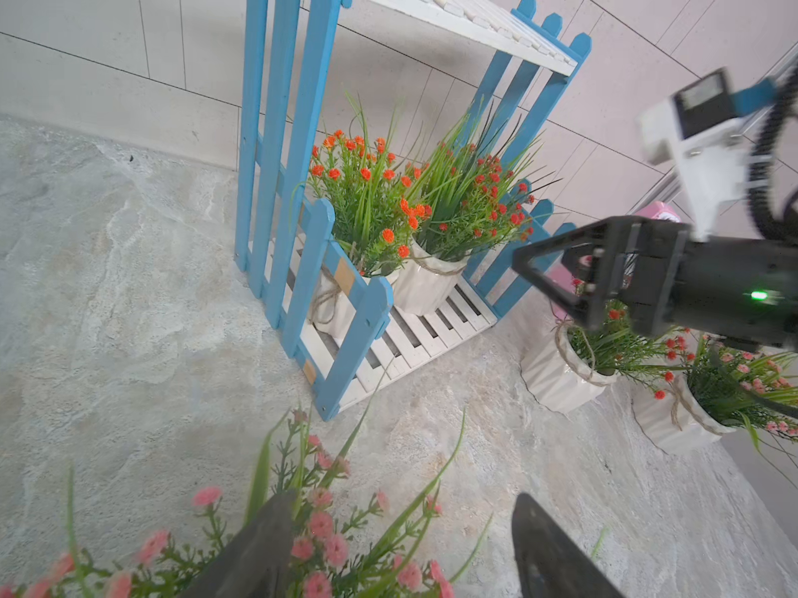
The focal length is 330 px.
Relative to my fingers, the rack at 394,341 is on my left.
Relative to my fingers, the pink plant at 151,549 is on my left.
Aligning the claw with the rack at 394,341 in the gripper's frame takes 1.2 cm left and 11.5 cm down.
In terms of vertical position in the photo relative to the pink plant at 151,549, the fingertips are further up.
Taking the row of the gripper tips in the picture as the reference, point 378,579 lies below it.
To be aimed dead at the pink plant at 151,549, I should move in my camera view down.
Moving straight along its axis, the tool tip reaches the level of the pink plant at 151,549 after 0.9 cm.
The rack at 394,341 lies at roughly 38.2 cm from the camera.
